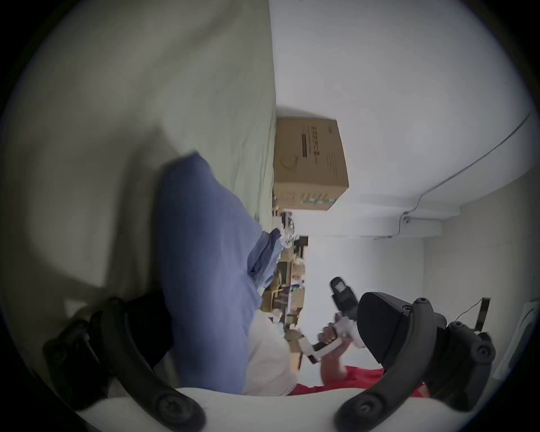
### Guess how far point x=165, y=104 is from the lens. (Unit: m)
Approximately 0.077 metres.

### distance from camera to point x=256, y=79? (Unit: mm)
Approximately 360 millimetres.

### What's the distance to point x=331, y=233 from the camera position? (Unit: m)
Approximately 3.032 metres.

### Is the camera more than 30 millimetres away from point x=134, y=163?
Yes.

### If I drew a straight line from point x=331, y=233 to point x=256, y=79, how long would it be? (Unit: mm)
Approximately 3050 millimetres.

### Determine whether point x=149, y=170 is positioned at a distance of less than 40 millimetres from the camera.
No.

